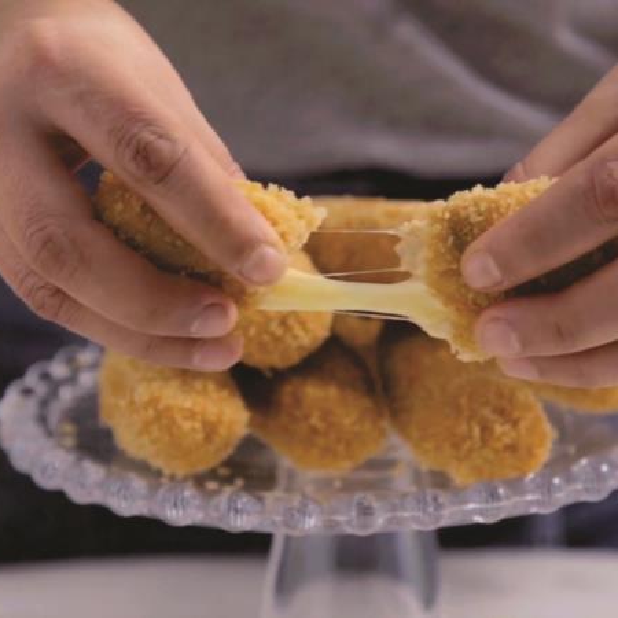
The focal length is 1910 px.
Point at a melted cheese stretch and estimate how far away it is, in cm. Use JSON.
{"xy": [357, 300], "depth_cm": 52.5}
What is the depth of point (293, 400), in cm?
59.0
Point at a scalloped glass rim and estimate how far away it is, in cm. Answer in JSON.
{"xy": [348, 495], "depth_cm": 56.8}
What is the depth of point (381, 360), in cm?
61.6
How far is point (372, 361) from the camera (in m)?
0.618
